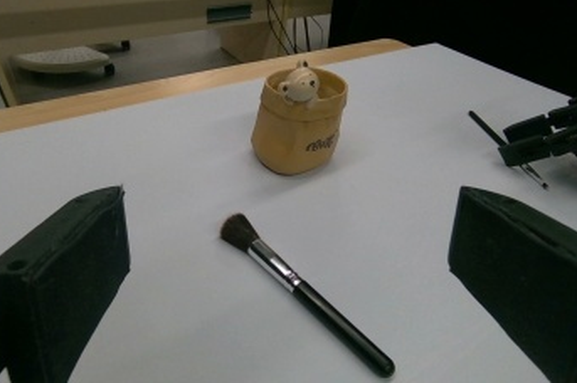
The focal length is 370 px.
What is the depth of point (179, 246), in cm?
27.7
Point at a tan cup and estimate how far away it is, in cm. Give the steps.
Position in the image: (296, 130)
Endpoints: (259, 112), (339, 130)
Apparent size = √((339 - 259)² + (130 - 112)²) = 82 px
Physical size ≈ 7.7 cm
Depth = focal length × physical size / apparent size = 370 × 7.7 / 82 = 34.7 cm
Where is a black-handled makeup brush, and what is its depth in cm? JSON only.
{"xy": [239, 234], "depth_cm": 27.3}
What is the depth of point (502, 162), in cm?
38.7
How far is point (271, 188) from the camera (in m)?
0.332
